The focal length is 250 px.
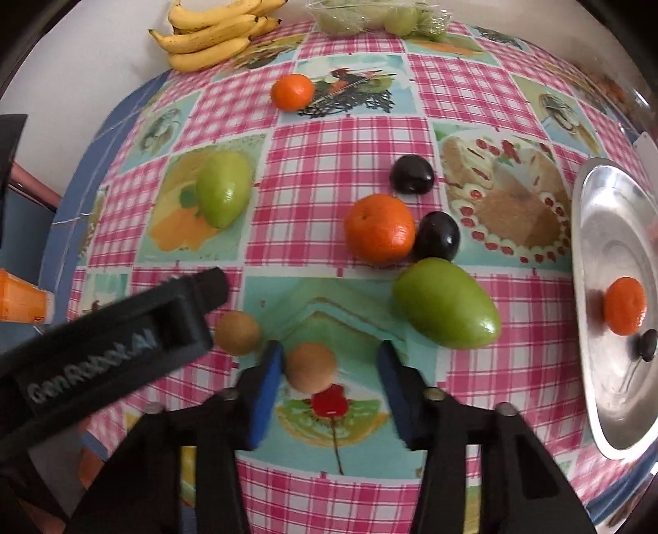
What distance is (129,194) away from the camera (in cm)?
20.6

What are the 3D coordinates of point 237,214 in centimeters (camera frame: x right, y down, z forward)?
(-5.9, -4.4, 15.2)

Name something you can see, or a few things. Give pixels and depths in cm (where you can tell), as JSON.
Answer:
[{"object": "bananas", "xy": [214, 35]}, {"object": "pink checked cloth", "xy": [329, 156], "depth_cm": 16.1}, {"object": "clear container", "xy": [617, 90]}, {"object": "small brown fruit", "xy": [311, 367], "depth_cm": 11.3}, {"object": "metal plate", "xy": [608, 205]}, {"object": "plum", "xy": [649, 345]}]

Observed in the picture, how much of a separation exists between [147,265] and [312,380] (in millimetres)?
167

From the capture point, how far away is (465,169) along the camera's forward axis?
0.460 ft

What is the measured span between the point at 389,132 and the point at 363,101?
0.152 ft

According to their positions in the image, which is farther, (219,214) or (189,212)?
(189,212)

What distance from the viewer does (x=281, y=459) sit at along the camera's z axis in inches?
4.69

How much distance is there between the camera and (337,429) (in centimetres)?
11.9

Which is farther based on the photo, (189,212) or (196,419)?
(189,212)

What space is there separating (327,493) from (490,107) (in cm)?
31.7

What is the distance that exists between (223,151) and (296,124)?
0.226ft

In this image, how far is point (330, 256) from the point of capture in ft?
0.47

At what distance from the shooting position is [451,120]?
0.492 feet

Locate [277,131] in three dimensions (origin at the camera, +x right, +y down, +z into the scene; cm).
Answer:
(-4.1, -12.4, 17.8)

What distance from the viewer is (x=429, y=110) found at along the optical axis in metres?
0.16

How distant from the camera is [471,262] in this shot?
0.417 feet

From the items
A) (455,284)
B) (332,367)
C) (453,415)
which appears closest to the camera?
(453,415)
